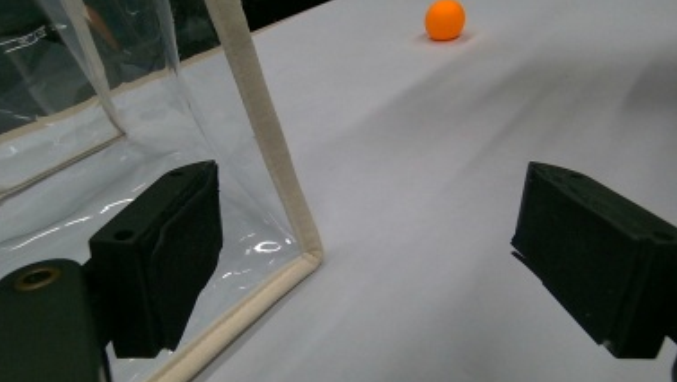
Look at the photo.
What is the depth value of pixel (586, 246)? The depth is 7.6 cm.
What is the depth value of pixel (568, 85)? The depth is 29.7 cm.
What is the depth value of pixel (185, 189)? The depth is 8.5 cm.
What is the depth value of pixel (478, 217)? The depth is 19.9 cm.
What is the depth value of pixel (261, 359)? The depth is 15.6 cm.
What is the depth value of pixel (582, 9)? The depth is 43.3 cm.
